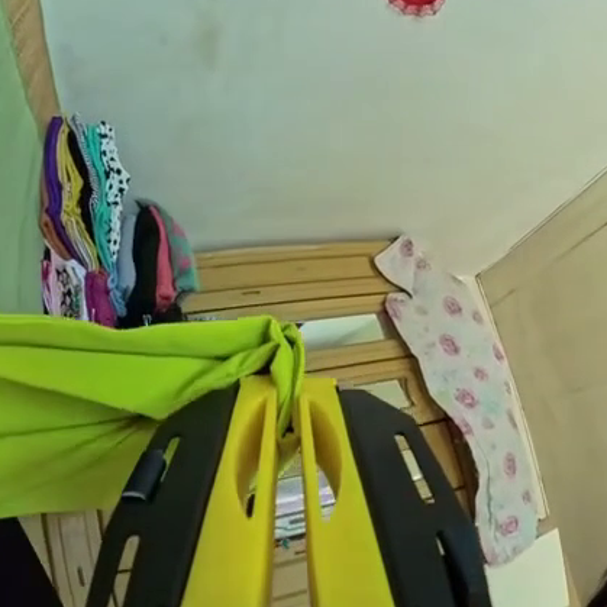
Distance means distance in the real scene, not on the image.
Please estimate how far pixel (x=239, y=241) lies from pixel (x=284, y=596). Roughly 1.77 metres.
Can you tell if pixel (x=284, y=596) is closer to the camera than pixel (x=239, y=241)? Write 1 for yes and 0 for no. 1
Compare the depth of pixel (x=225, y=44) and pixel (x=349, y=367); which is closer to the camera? Pixel (x=225, y=44).
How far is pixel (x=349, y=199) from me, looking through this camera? Roughly 2.13 metres.
